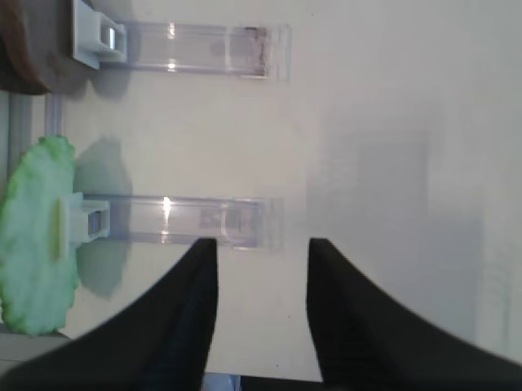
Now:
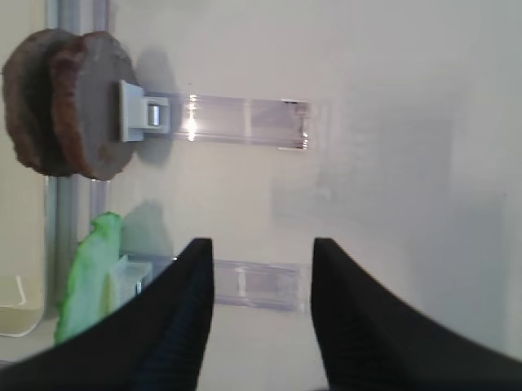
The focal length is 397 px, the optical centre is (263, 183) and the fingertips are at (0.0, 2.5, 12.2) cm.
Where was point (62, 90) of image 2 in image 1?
out of view
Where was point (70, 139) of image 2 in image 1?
[13, 31]
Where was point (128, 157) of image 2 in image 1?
[81, 82]
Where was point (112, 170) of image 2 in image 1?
[62, 86]
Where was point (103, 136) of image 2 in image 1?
[52, 44]
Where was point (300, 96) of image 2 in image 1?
[260, 22]
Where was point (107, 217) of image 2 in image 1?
[57, 139]
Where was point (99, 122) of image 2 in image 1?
[47, 26]
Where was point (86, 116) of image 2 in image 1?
[31, 11]
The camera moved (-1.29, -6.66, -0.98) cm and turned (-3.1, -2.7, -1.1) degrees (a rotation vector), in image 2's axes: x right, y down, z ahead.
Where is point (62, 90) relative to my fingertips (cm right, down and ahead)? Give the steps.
Match in image 1: out of view, so can't triangulate
Depth by eye ≈ 20.5 cm
Right of the camera ≈ -10.2 cm
Down from the camera ≈ -4.8 cm
From the fingertips = (right, down, depth) − fingertips = (-10.2, -4.8, 20.5) − (0.0, 2.5, 12.2) = (-10.2, -7.3, 8.3) cm
Between the fingers? no
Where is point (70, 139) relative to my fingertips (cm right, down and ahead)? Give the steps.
Match in image 1: (13, 31)
Lens distortion: small
With the camera's turn undone = (13, 31) rotated by (3.1, 2.7, 1.1) degrees = (36, 6)
Shift in y = 6 − 139 = -133 px
Pixels from centre = 6 − 183 = -177 px
Depth = (focal length × move down − pixels from centre × move ahead) / shift = (397 × (-6.66) − (-177) × (-0.98)) / (-133) = (-2644.02 − 173.46) / (-133) = -2817.48 / (-133) = 21.2 cm
Right of the camera ≈ -10.1 cm
Down from the camera ≈ -2.3 cm
From the fingertips = (right, down, depth) − fingertips = (-10.1, -2.3, 21.2) − (0.0, 2.5, 12.2) = (-10.1, -4.8, 9.0) cm
Between the fingers? no
